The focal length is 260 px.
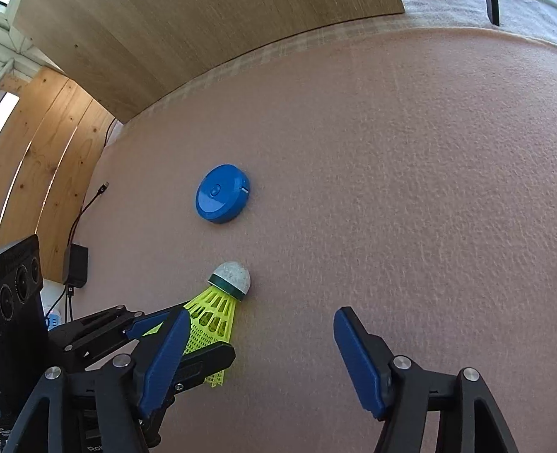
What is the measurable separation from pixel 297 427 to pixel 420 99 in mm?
241

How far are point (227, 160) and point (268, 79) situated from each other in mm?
106

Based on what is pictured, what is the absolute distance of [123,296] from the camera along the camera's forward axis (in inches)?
9.96

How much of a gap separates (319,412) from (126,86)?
53.0cm

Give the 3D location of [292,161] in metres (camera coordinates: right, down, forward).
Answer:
(0.011, -0.049, 0.191)

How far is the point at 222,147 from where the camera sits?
24.1 cm

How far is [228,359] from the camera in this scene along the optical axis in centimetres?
13.3

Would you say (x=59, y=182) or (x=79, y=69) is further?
(x=59, y=182)

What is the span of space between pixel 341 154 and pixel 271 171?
57 millimetres

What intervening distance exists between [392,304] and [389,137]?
10.9 cm

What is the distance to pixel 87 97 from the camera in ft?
1.392

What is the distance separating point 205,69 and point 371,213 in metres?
0.332

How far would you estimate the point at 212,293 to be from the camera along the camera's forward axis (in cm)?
16.1

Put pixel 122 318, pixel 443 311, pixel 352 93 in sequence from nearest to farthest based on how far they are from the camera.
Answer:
pixel 443 311 → pixel 122 318 → pixel 352 93

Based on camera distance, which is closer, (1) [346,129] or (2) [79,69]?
(1) [346,129]

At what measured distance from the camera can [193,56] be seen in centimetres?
30.2

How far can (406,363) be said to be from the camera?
0.069m

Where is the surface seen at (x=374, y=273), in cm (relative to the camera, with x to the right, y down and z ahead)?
(5.5, 2.6, 13.7)

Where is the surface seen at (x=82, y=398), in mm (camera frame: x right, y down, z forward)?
(-61, 53, 48)

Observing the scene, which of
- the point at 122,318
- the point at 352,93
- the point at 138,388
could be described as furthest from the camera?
the point at 352,93

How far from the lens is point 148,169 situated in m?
0.310

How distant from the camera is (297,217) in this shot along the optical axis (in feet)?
0.570

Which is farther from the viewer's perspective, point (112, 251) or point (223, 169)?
point (112, 251)
